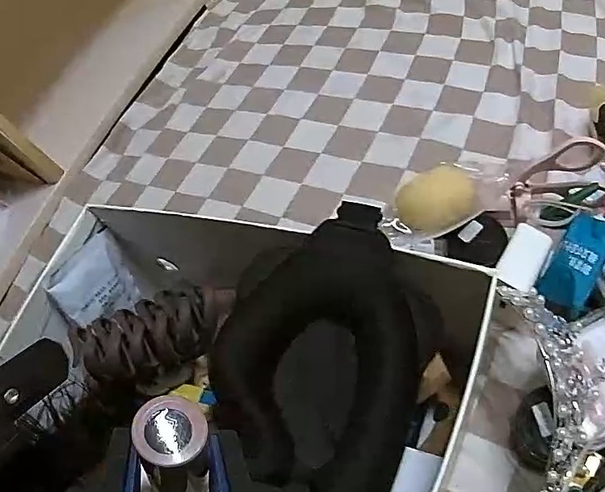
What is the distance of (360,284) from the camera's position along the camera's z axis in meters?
0.212

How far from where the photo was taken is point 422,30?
49.3 cm

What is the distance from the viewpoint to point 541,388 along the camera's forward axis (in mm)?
266

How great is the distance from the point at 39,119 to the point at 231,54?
30.4cm

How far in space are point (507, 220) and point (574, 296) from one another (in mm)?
87

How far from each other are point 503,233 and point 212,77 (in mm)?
371

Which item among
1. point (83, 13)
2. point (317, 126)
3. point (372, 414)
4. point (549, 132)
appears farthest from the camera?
point (83, 13)

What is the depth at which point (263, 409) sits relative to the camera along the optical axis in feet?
0.641

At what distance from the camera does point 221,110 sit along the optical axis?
1.685 feet

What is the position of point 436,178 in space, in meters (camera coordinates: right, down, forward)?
(0.094, -0.047, 0.335)

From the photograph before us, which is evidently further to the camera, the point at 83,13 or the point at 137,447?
the point at 83,13

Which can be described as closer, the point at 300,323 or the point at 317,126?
the point at 300,323

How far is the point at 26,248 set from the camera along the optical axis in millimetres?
481

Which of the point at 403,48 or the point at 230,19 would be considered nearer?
the point at 403,48

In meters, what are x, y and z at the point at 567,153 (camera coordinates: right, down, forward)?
(0.216, -0.078, 0.357)

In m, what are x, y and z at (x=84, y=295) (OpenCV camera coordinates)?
(-0.142, 0.031, 0.304)

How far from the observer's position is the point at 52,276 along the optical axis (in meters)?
0.287

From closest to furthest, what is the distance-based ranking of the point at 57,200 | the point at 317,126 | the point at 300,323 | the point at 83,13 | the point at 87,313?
the point at 300,323 < the point at 87,313 < the point at 317,126 < the point at 57,200 < the point at 83,13

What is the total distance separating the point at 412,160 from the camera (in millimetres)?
408

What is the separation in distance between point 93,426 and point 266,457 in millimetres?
119

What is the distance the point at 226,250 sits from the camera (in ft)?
0.964

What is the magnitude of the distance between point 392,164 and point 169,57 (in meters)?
0.358

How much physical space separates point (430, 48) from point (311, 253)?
35.2 cm
